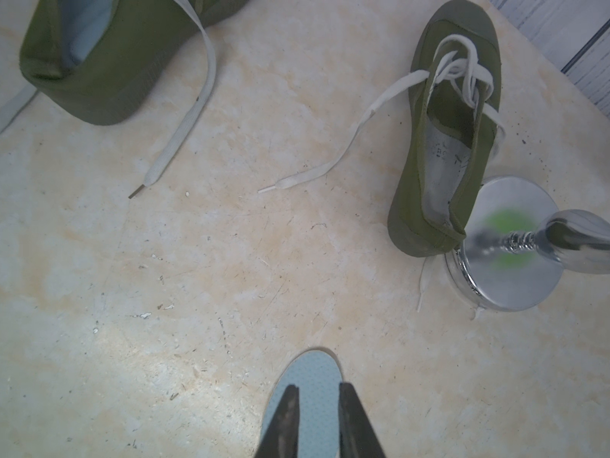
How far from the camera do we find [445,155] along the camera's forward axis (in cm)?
28.0

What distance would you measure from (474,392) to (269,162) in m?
0.334

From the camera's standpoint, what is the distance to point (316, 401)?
0.256 meters

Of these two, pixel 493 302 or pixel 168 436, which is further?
pixel 493 302

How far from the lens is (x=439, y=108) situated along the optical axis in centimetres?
24.9

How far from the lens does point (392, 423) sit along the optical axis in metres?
0.264

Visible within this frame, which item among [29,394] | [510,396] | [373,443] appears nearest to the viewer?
[373,443]

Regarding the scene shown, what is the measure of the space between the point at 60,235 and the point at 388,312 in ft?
1.068

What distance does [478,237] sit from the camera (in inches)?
10.56

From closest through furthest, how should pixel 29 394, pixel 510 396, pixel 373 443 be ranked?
pixel 373 443 → pixel 29 394 → pixel 510 396

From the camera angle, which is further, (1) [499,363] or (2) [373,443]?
(1) [499,363]

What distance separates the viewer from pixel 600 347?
29.7 centimetres

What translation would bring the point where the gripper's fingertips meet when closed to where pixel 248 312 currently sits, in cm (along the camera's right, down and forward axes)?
(-6.2, 2.4, 16.7)

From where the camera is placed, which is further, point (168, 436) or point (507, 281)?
point (507, 281)

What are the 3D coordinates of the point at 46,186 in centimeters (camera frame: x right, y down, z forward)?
(-23.4, -3.6, 25.1)

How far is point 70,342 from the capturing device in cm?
24.1

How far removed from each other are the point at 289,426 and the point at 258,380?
0.209 m

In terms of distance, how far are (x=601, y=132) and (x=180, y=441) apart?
60.1cm

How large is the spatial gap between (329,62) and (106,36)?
19.7cm

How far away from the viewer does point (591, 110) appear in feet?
1.058

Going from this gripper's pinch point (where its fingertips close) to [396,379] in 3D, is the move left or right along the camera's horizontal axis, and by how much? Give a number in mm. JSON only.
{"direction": "right", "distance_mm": 94}

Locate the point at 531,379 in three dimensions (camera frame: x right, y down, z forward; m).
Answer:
(0.274, 0.169, 0.285)

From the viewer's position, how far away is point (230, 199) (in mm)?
267

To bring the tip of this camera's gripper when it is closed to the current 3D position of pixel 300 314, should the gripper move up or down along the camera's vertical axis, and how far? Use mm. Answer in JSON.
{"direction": "down", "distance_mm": 28}

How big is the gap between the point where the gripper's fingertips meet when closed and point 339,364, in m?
0.191

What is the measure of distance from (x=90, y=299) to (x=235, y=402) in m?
0.162

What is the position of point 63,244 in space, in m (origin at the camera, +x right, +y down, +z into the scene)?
(-0.218, 0.014, 0.248)
